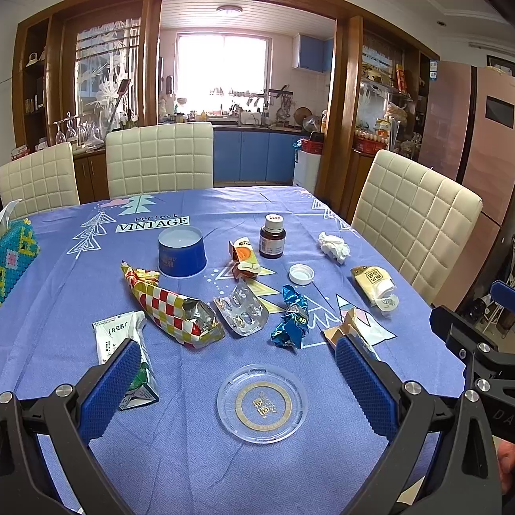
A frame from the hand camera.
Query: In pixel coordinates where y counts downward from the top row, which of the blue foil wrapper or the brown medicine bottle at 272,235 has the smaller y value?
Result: The brown medicine bottle.
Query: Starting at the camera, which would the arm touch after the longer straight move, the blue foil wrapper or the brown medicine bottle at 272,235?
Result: The brown medicine bottle.
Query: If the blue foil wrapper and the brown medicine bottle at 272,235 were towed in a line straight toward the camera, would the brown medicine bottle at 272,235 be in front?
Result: No.
